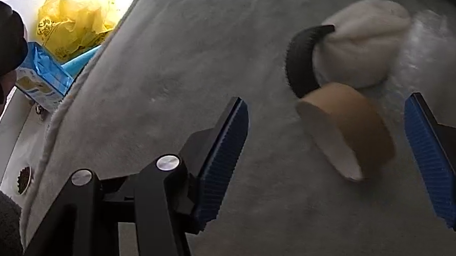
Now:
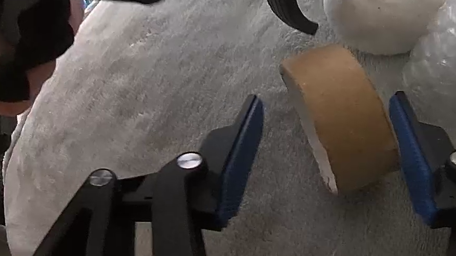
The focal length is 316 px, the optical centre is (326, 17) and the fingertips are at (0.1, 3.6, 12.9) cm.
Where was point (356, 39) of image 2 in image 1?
[343, 79]
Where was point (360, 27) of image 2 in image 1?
[345, 71]
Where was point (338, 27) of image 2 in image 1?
[326, 73]
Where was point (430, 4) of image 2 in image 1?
[391, 49]
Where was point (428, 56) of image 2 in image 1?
[398, 86]
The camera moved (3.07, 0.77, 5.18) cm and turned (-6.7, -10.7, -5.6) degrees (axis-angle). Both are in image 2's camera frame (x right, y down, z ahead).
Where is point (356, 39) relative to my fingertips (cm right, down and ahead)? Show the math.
Same point in image 1: (343, 79)
Lens distortion: small
Without the rotation = (343, 79) rotated by (6.7, 10.7, 5.6) degrees = (398, 47)
Parallax in x = 398 - 356 = 42 px
Pixels from centre = 398 - 326 = 72 px
Depth = (focal length × move right - pixels from centre × move ahead) / parallax = (316 × 3.07 - 72 × 5.18) / 42 = (970.12 - 372.96) / 42 = 597.16 / 42 = 14.2 cm
Right of the camera = (x - centre x) × depth / focal length = (356 - 326) × 14.2 / 316 = 1.3 cm
Down from the camera = (y - centre y) × depth / focal length = (39 - 17) × 14.2 / 316 = 1.0 cm
From the fingertips = (right, down, depth) - fingertips = (1.3, 1.0, 14.2) - (0.1, 3.6, 12.9) = (1.2, -2.6, 1.3) cm
Between the fingers? no
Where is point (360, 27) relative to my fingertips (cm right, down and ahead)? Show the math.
Same point in image 1: (345, 71)
Lens distortion: small
Without the rotation = (345, 71) rotated by (6.7, 10.7, 5.6) degrees = (401, 39)
Parallax in x = 401 - 360 = 41 px
Pixels from centre = 401 - 326 = 75 px
Depth = (focal length × move right - pixels from centre × move ahead) / parallax = (316 × 3.07 - 75 × 5.18) / 41 = (970.12 - 388.5) / 41 = 581.62 / 41 = 14.2 cm
Right of the camera = (x - centre x) × depth / focal length = (360 - 326) × 14.2 / 316 = 1.5 cm
Down from the camera = (y - centre y) × depth / focal length = (27 - 17) × 14.2 / 316 = 0.4 cm
From the fingertips = (right, down, depth) - fingertips = (1.5, 0.4, 14.2) - (0.1, 3.6, 12.9) = (1.4, -3.2, 1.3) cm
Between the fingers? no
